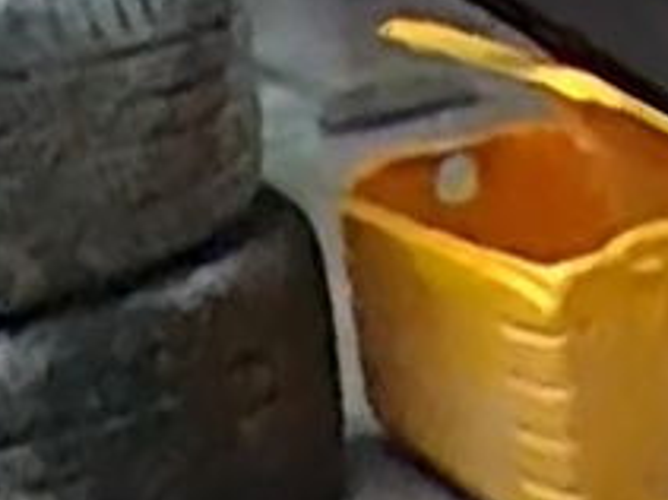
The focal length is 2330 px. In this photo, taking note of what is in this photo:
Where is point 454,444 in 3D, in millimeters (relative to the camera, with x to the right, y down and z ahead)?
(95, 154, 1842)

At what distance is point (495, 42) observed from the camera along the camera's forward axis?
1.829 meters

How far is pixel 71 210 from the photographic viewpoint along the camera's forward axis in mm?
1679

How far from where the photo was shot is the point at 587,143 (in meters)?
1.987

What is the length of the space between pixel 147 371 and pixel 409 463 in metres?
0.461

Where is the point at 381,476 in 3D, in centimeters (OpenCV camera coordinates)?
(4.2, 19.7, 204.1)

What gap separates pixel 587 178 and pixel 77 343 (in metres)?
0.558

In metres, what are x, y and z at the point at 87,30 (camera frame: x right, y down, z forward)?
(-0.176, -0.158, 1.701)

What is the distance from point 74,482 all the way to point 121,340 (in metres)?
0.102

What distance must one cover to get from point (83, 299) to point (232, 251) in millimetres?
133

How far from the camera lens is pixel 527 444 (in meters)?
1.718

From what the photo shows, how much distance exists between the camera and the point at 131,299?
1.682 meters

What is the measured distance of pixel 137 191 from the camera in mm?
1708

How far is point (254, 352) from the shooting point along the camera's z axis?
1703mm

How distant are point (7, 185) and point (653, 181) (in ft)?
1.880

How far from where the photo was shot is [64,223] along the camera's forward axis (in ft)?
5.481

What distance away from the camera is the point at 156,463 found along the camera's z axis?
5.381 feet

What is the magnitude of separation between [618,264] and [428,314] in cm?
22.0
